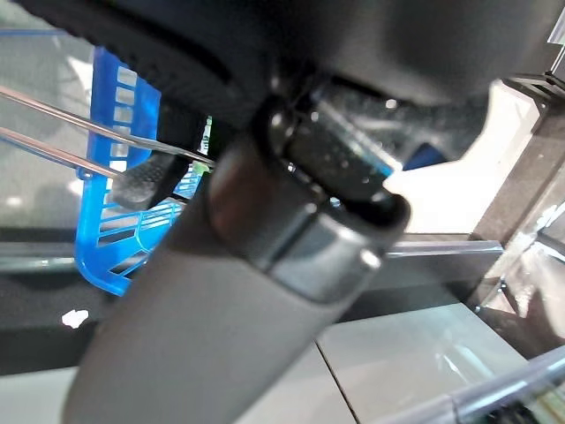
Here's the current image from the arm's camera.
How far does the surface at <506, 289> lie from the point of view of this shot, in cm? No need to be exact. Leave out the unit.
=> 116
farther from camera: the surface at <41, 198> or the surface at <466, 215>?
=> surface at <466, 215>
what depth is the surface at <476, 316> at
Use cm. No need to be exact. Leave out the unit.
=> 111
I'm wondering how far the surface at <418, 348> is from the surface at <41, 198>. Use cm. No need to be exact. Leave out the unit.
=> 110
Depth reading at the surface at <517, 99>, in cm? No need to be exact. Leave out the unit.
=> 86
